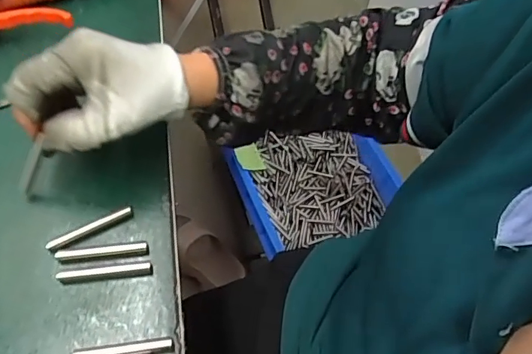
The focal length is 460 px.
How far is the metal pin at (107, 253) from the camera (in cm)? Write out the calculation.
Edges: (54, 257), (149, 248)
Actual span ≈ 6.2 cm
Apparent span = sqrt((149 - 54)^2 + (257 - 248)^2) = 95 px
Distance = focal length * actual span / apparent span = 460 * 6.2 / 95 = 30.0 cm
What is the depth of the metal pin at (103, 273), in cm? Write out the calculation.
Edges: (56, 279), (152, 267)
Actual span ≈ 6.2 cm
Apparent span = sqrt((152 - 56)^2 + (279 - 267)^2) = 97 px
Distance = focal length * actual span / apparent span = 460 * 6.2 / 97 = 29.4 cm
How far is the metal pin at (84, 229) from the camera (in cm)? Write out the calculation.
Edges: (46, 248), (132, 211)
Actual span ≈ 6.3 cm
Apparent span = sqrt((132 - 46)^2 + (248 - 211)^2) = 94 px
Distance = focal length * actual span / apparent span = 460 * 6.3 / 94 = 30.8 cm
